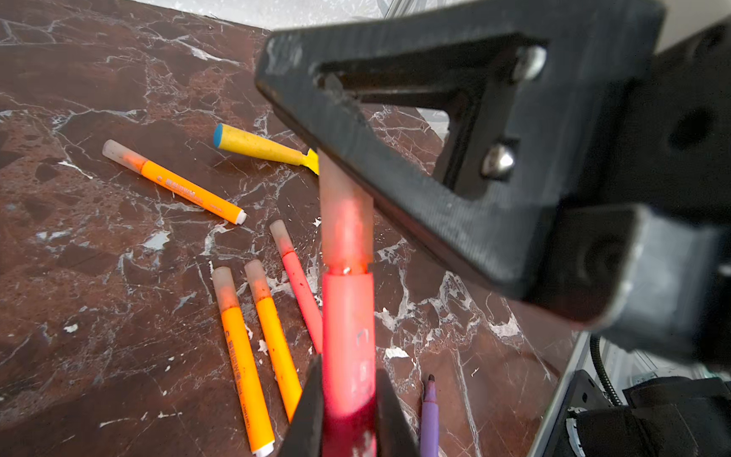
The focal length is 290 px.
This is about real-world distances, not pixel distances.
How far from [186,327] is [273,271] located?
8.3cm

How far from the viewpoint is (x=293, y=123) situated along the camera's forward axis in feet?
0.236

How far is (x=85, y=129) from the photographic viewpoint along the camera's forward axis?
0.255m

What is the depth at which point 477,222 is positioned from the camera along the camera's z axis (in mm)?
62

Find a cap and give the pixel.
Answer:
(346, 222)

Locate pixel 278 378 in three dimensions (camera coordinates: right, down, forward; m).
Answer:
(-0.069, 0.110, 0.224)

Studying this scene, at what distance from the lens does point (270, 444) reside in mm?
195

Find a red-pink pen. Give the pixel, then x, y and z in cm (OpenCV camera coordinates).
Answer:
(348, 318), at (-0.4, 2.1, 7.2)

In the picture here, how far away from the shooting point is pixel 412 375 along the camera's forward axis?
0.292m

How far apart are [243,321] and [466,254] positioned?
21.6cm

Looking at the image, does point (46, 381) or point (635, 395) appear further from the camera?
point (635, 395)

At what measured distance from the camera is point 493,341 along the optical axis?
0.377 metres

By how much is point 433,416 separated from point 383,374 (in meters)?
0.216

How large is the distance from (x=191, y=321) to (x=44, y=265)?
10.4 centimetres

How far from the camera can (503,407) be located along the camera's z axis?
0.328 metres

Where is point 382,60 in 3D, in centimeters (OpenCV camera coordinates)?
(0.4, -3.9, 7.1)

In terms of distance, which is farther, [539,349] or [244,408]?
[539,349]

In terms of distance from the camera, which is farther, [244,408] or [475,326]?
[475,326]

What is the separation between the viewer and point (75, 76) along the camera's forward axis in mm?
277
